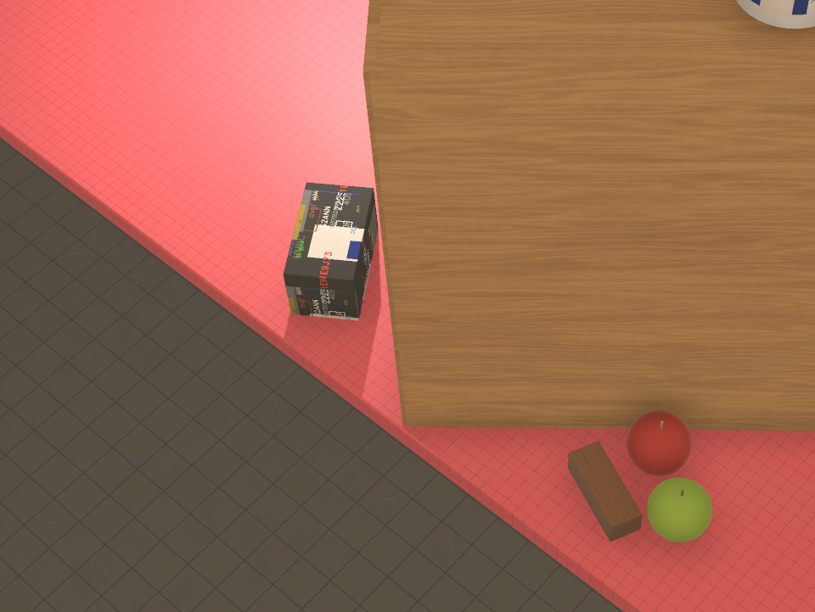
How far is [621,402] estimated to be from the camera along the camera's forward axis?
154.6cm

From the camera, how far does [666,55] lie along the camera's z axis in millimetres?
1190

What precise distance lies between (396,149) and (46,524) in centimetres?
132.1

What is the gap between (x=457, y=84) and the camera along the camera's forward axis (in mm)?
1198

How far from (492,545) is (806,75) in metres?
1.271

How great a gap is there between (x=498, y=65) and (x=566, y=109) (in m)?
0.064

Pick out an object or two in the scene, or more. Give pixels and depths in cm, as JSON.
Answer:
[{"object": "block", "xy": [604, 491], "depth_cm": 151.2}]

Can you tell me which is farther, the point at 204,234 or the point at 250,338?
the point at 250,338

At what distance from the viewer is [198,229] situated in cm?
176.6

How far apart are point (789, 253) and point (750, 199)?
83 millimetres

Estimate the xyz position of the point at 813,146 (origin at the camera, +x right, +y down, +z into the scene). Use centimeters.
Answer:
(31.5, -12.3, 123.5)

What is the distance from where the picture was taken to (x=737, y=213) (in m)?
1.305

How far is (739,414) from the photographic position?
1.553m

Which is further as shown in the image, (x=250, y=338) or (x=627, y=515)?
(x=250, y=338)

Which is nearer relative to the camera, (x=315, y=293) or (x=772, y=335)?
(x=772, y=335)

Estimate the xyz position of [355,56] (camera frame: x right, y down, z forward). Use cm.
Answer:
(-6.2, -29.8, 190.8)

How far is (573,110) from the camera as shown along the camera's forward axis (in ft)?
3.984

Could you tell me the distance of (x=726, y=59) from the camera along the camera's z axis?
1184mm
